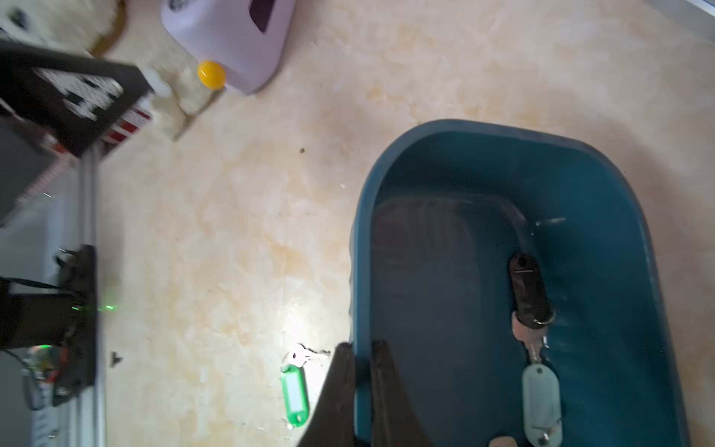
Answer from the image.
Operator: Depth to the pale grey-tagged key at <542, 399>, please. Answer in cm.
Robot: 17.4 cm, roughly.
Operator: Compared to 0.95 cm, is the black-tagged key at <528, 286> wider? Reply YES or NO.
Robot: YES.
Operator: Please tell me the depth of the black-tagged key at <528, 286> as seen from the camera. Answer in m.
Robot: 0.181 m.
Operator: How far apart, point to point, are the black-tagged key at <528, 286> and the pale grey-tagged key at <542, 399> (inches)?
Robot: Just about 2.8 in.
